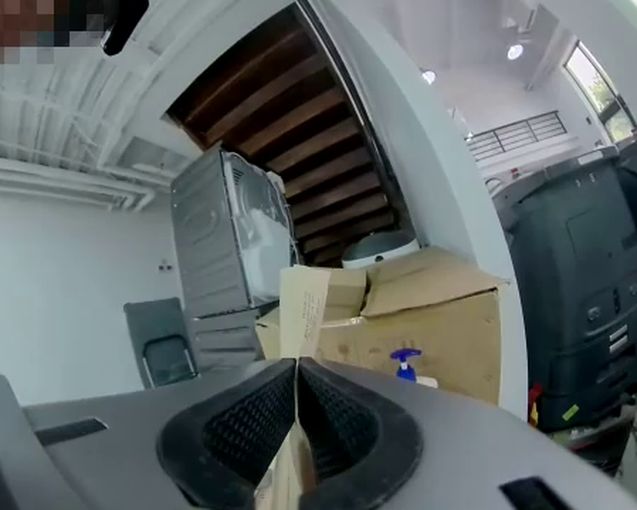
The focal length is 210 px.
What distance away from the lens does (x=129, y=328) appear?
5.018ft

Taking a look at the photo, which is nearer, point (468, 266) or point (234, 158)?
point (468, 266)

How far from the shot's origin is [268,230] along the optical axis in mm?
1029

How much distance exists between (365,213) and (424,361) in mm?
1939

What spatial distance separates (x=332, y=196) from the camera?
2.067 meters

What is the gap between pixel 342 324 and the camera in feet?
1.297

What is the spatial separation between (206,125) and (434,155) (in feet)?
5.776

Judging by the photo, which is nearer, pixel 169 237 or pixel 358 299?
pixel 358 299

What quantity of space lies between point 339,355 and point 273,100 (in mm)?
1649

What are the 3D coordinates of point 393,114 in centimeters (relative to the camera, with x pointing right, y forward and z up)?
(35.8, 86.8, 65.1)

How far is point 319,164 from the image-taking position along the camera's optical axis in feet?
6.108

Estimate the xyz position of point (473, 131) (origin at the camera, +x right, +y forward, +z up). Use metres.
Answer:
(4.432, 4.873, 3.449)

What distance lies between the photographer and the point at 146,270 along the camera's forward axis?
1969 mm

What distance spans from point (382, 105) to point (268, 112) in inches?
34.23

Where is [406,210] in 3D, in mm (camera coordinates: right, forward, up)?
(913, 2121, 451)

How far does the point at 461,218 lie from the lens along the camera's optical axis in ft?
1.696

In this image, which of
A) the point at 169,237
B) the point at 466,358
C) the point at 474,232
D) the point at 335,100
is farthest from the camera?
the point at 169,237

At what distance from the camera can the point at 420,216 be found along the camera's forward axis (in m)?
1.361

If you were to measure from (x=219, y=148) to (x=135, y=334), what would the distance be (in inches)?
74.02

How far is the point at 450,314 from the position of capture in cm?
31.4

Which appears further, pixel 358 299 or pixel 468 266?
pixel 358 299

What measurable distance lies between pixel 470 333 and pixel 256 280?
0.778 m

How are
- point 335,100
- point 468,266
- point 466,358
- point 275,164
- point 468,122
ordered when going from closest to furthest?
point 466,358
point 468,266
point 335,100
point 275,164
point 468,122
